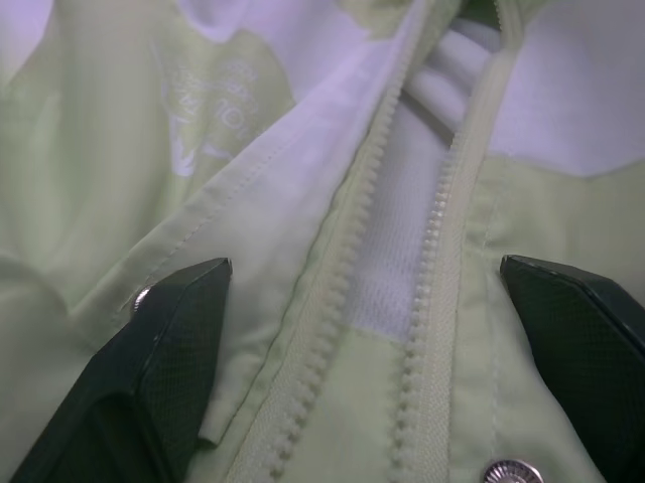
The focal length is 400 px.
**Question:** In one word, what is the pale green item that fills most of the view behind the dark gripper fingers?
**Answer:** Jacket

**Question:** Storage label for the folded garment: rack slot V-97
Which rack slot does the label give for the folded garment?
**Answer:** The label gives rack slot V-97.

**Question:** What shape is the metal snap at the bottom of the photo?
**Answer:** Round

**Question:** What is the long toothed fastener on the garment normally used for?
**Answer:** Opening and closing the garment

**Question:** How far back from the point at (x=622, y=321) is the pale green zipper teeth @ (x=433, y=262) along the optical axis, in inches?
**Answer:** By about 1.5 inches.

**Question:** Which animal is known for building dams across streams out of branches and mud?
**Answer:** The beaver is known for building dams across streams.

